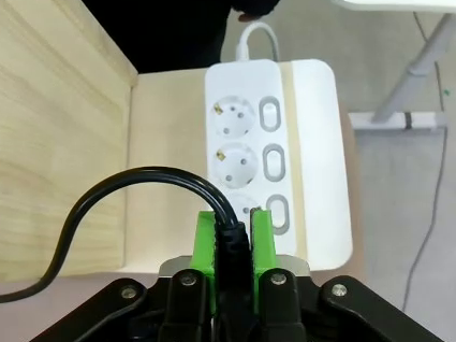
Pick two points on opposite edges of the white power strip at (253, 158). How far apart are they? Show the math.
Physical size ≈ 6.5 cm
Opposite edges: (208, 162), (287, 156)
Apparent size = √((287 − 208)² + (162 − 156)²) = 79 px
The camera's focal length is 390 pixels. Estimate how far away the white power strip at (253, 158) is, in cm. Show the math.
Distance from the camera = focal length × physical size / apparent size = 390 × 6.5 / 79 = 32.1 cm
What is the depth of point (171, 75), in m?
0.393
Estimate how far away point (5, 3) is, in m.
0.187
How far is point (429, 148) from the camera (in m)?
1.259
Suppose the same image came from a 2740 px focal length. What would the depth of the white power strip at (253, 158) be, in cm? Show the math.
Distance from the camera = focal length × physical size / apparent size = 2740 × 6.5 / 79 = 225.4 cm
